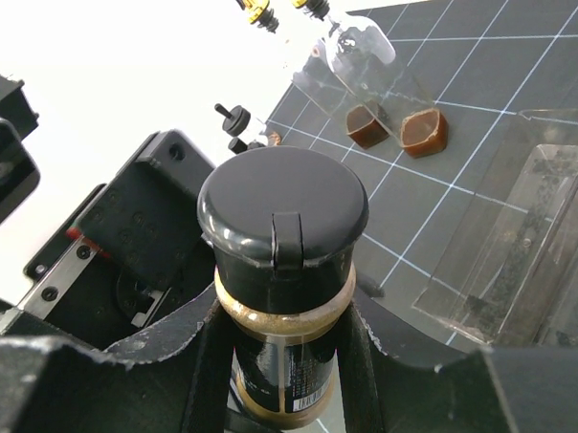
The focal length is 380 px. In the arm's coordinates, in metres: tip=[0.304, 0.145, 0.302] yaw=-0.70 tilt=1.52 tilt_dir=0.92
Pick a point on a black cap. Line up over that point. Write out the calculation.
Black cap: at (283, 210)
Going straight down, the gripper lands at: (509, 398)
Gap right in the image ≈ 0.044 m, ignoring height (the point only appears left of the landing spot because of the viewpoint)
Gap up in the image ≈ -0.021 m, ignoring height (the point only appears above the landing spot because of the viewpoint)
Image right, in the arm's axes = (cos(yaw), sin(yaw)) = (cos(-0.70), sin(-0.70)) = (0.765, -0.644)
Image up, in the arm's axes = (-sin(yaw), cos(yaw)) = (0.644, 0.765)
Move = gap right · image right + gap up · image up = 0.044 · (0.765, -0.644) + (-0.021) · (0.644, 0.765) = (0.020, -0.044) m
Goal = tip + move = (0.304, 0.145) + (0.020, -0.044) = (0.324, 0.101) m
Distance to move = √(0.020² + (-0.044)²) = 0.048 m
Lined up before moving (within 0.02 m)? 0.048 ≥ 0.02, so no
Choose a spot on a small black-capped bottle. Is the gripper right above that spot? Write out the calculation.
Small black-capped bottle: at (285, 277)
Going straight down, the gripper lands at: (509, 398)
Gap right in the image ≈ 0.039 m, ignoring height (the point only appears left of the landing spot because of the viewpoint)
Gap up in the image ≈ -0.034 m, ignoring height (the point only appears above the landing spot because of the viewpoint)
Image right, in the arm's axes = (cos(yaw), sin(yaw)) = (cos(-0.70), sin(-0.70)) = (0.765, -0.644)
Image up, in the arm's axes = (-sin(yaw), cos(yaw)) = (0.644, 0.765)
Move = gap right · image right + gap up · image up = 0.039 · (0.765, -0.644) + (-0.034) · (0.644, 0.765) = (0.008, -0.051) m
Goal = tip + move = (0.304, 0.145) + (0.008, -0.051) = (0.312, 0.094) m
Distance to move = √(0.008² + (-0.051)²) = 0.052 m
Lined up (within 0.02 m)? 0.052 ≥ 0.02, so no
